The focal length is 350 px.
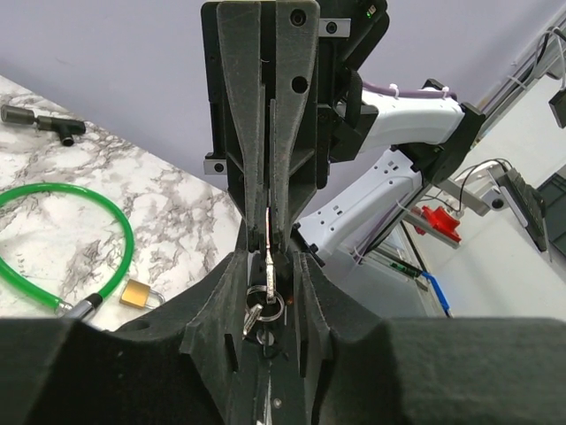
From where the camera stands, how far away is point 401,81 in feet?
2.24

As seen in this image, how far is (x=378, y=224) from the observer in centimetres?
86.3

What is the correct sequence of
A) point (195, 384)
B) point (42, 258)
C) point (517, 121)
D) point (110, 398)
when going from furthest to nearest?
point (517, 121) > point (42, 258) > point (195, 384) > point (110, 398)

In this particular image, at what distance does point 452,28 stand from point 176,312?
744 mm

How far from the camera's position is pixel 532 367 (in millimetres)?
32

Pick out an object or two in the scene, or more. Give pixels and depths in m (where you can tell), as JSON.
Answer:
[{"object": "key", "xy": [268, 232], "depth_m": 0.147}, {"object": "split ring", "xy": [265, 308]}]

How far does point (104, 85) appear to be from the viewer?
2.309 ft

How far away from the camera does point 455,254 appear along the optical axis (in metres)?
2.96

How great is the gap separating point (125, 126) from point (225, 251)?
0.36 m

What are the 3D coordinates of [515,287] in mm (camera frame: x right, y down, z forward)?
(1542, 474, 2309)

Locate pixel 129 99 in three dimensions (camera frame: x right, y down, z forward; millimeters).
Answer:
(-327, -244, 719)

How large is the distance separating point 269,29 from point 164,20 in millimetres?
586

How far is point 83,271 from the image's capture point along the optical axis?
0.46 meters

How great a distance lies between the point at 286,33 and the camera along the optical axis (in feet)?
0.55

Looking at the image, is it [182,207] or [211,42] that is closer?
[211,42]

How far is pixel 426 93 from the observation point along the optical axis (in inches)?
16.21

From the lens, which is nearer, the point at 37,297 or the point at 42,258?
the point at 37,297
